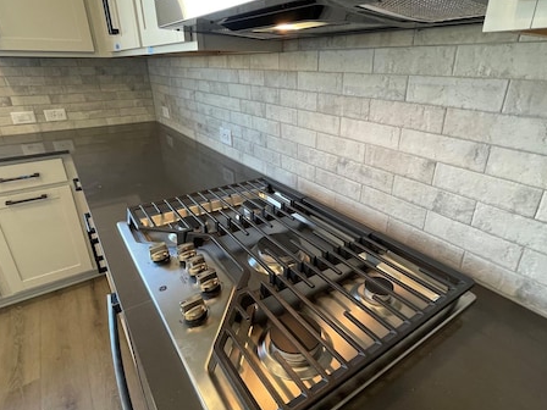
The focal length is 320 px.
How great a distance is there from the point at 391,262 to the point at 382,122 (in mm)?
365

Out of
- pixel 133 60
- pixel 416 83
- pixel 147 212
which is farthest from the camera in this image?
pixel 133 60

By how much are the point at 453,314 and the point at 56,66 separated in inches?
103

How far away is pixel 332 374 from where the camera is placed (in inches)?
18.5

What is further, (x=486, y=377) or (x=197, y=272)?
(x=197, y=272)

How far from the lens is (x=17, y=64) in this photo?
205 cm

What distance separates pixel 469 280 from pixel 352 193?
404 millimetres

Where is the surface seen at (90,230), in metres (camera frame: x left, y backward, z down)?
(0.69, -1.24, 0.09)

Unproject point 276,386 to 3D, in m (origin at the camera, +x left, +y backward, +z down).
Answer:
(-0.01, -0.49, 0.28)

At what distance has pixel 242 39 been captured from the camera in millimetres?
991

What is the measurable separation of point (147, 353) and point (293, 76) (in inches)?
36.1

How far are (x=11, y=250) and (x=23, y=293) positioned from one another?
0.32 metres

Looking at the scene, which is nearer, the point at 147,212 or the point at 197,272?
the point at 197,272

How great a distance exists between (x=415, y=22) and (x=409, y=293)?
546 millimetres

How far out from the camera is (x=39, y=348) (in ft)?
5.70

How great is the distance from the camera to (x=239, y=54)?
1349 mm

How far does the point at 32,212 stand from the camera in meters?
1.88

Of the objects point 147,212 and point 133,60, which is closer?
point 147,212

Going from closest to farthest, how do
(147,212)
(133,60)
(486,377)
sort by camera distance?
(486,377) < (147,212) < (133,60)

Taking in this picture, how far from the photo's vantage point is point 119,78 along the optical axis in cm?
241

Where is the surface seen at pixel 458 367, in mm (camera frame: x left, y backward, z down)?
(-320, -533, 281)

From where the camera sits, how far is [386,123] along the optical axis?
809mm

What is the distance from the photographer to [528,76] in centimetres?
54
